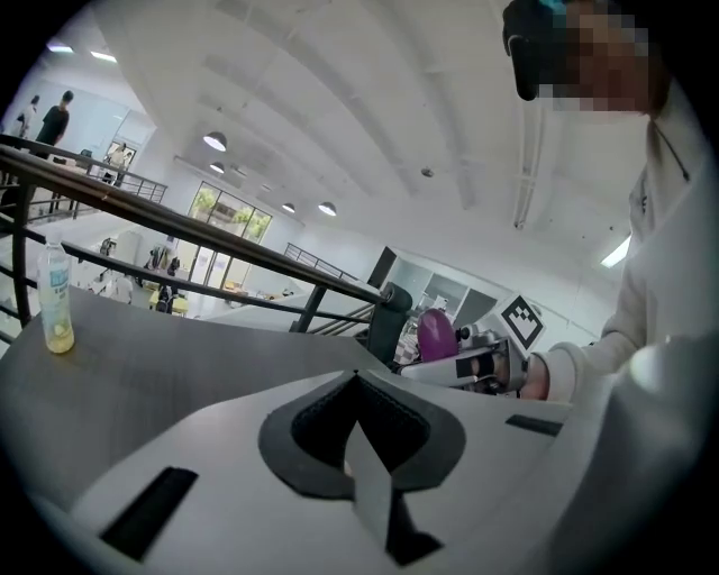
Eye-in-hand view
depth of the eggplant at (435, 335)
Give it in m. Round it.
0.2
Which is further into the scene, the surface at (206, 254) or the surface at (435, 210)?
surface at (206, 254)
Estimate the distance from the camera to the surface at (438, 142). Give it in m. Round it.
2.1
the depth at the surface at (242, 213)? Give it in m. Round it.
5.6
hey which is further back, the surface at (489, 381) or the surface at (317, 226)
surface at (317, 226)
